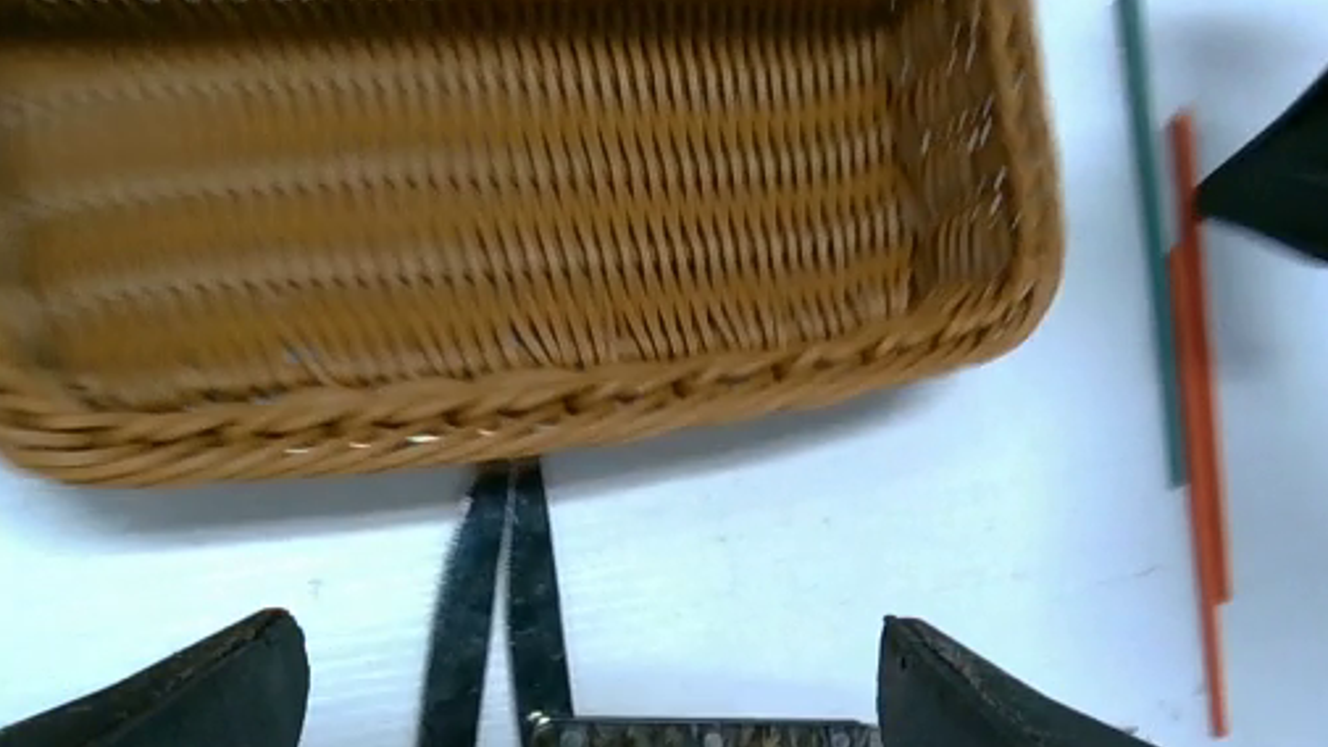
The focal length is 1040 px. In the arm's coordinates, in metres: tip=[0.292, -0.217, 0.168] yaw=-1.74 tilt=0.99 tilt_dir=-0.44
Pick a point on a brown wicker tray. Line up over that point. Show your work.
Brown wicker tray: at (290, 174)
Where the gripper would land: (406, 604)
Gap right in the image ≈ -0.034 m
Gap up in the image ≈ 0.116 m
Image right, in the arm's axes = (cos(yaw), sin(yaw)) = (cos(-1.74), sin(-1.74)) = (-0.168, -0.986)
Image up, in the arm's axes = (-sin(yaw), cos(yaw)) = (0.986, -0.168)
Move = gap right × image right + gap up × image up = -0.034 × (-0.168, -0.986) + 0.116 × (0.986, -0.168) = (0.120, 0.014) m
New position = tip + move = (0.292, -0.217) + (0.120, 0.014) = (0.412, -0.203) m
Length of the move = √(0.120² + 0.014²) = 0.121 m
Already lined up (within 0.02 m)? 0.121 ≥ 0.02, so no
